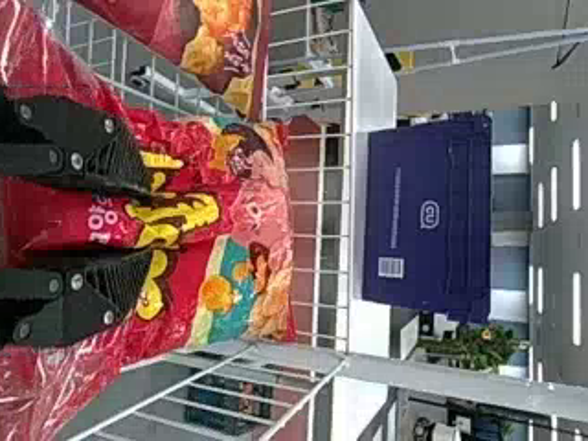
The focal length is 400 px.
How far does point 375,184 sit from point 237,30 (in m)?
0.926

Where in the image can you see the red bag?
(254, 215)

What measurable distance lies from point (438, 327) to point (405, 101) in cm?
700.6

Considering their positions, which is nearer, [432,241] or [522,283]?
[432,241]

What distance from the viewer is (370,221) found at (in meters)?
1.157

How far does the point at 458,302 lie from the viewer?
1007 mm

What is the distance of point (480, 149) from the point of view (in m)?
1.035

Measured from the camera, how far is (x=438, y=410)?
707.8 centimetres

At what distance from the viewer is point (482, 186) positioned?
40.27 inches

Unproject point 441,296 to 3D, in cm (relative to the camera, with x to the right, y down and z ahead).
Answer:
(37.6, 19.5, 102.9)

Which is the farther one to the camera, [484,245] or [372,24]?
[372,24]

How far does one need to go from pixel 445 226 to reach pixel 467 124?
277mm

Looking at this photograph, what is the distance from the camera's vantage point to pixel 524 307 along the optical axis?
7.741 metres

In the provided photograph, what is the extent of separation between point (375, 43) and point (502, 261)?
7848 millimetres

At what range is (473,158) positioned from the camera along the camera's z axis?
1041 mm

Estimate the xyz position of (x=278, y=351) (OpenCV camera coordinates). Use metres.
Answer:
(-0.013, 0.109, 0.330)

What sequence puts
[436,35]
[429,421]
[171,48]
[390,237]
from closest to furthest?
[171,48] < [390,237] < [436,35] < [429,421]

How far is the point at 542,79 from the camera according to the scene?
1.867 m
